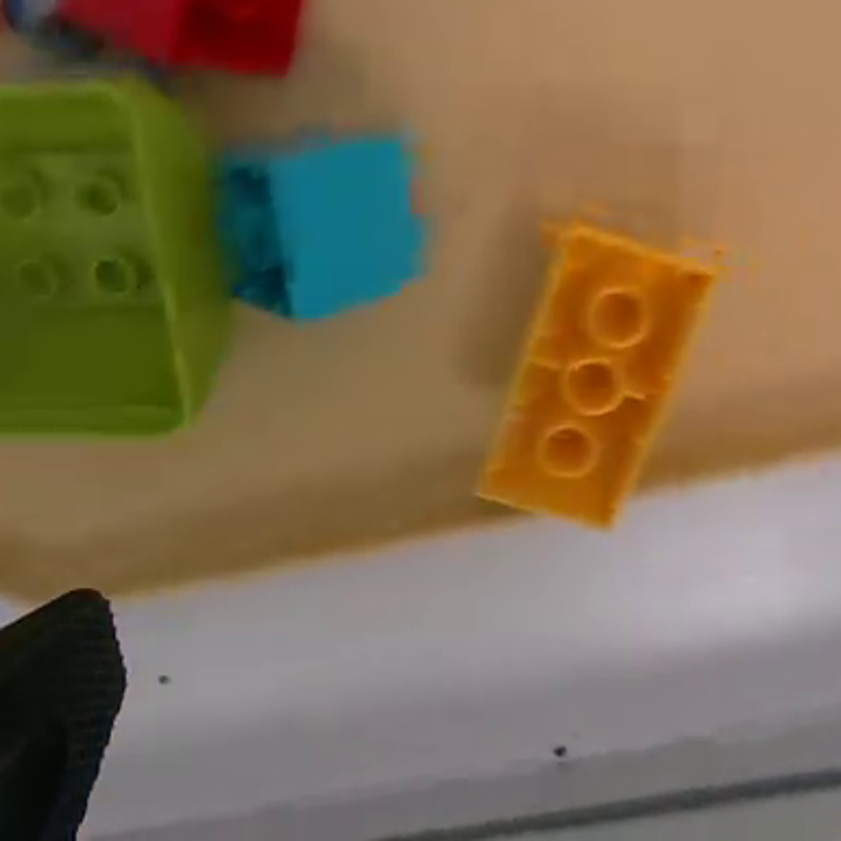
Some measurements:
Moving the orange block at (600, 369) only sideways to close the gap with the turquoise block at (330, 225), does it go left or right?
left
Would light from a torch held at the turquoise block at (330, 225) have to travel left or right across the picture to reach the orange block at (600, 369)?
right
